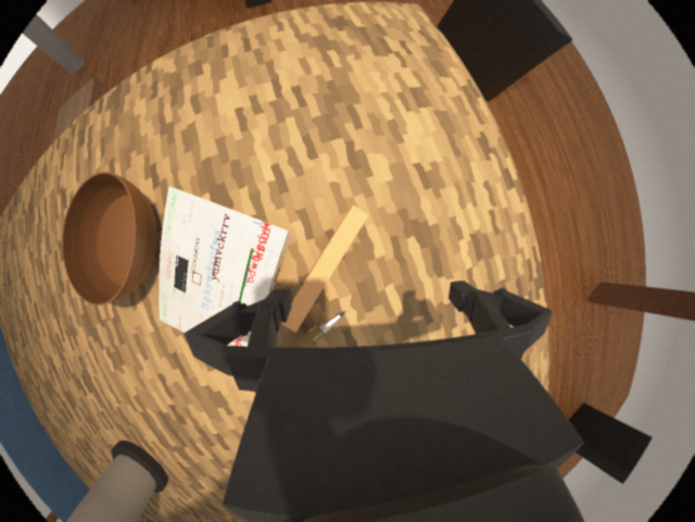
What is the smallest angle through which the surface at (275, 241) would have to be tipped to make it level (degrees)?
21
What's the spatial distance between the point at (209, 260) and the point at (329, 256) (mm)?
89
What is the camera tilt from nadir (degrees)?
9
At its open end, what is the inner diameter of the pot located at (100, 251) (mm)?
108
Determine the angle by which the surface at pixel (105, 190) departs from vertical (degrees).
16
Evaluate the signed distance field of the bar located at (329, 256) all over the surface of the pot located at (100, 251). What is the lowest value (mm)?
122
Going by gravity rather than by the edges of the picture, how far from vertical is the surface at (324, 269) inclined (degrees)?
90
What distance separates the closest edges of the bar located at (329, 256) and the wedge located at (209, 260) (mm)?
15
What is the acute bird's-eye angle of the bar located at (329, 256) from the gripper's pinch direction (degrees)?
56
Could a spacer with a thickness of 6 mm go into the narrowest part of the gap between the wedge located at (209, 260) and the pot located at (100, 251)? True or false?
true
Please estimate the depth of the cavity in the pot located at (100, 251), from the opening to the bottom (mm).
44
